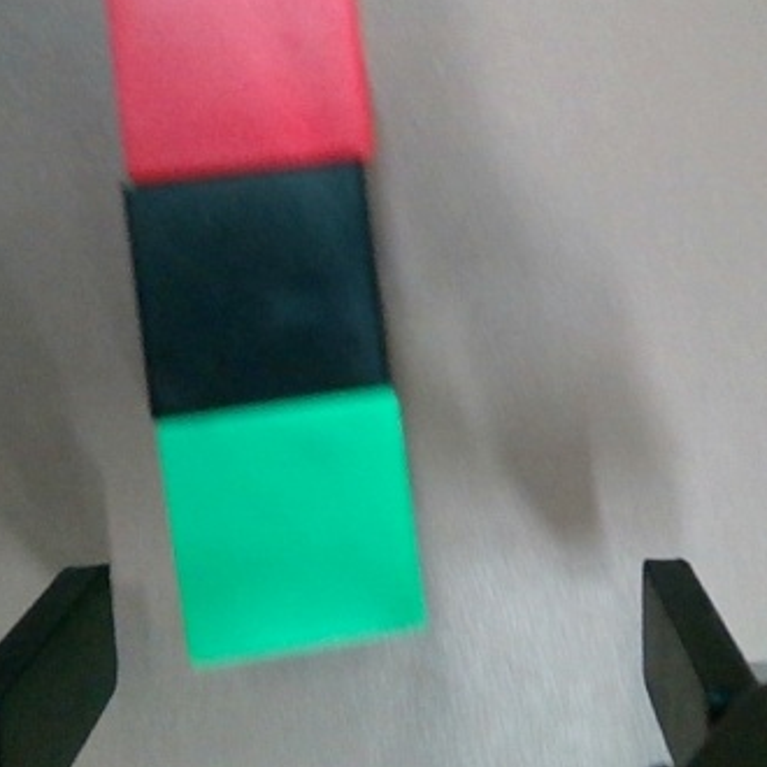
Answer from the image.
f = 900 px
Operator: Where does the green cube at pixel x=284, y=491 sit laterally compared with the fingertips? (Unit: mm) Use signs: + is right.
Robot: -11
